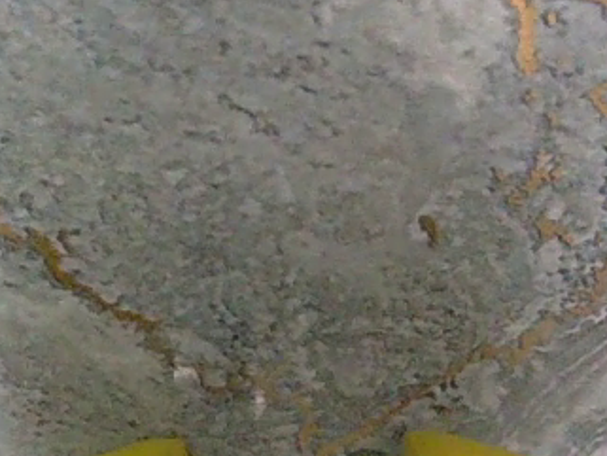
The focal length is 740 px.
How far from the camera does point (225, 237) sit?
79mm

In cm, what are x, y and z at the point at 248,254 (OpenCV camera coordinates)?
(-0.6, 0.3, 8.0)

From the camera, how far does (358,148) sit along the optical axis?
2.99 inches

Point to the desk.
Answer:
[246, 114]

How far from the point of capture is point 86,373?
0.085 metres

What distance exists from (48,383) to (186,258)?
0.023 meters

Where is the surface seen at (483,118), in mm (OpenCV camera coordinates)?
(18, -11, 76)

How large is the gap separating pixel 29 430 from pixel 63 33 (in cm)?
4.8

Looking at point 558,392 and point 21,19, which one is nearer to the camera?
point 21,19

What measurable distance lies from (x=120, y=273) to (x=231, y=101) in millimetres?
23

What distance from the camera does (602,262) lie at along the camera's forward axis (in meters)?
0.086

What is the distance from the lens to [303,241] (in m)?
0.080

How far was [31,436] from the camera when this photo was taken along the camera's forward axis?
0.291 feet

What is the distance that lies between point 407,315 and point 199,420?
0.028 metres

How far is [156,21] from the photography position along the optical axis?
2.66 inches

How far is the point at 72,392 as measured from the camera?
0.086m

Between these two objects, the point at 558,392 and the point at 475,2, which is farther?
the point at 558,392
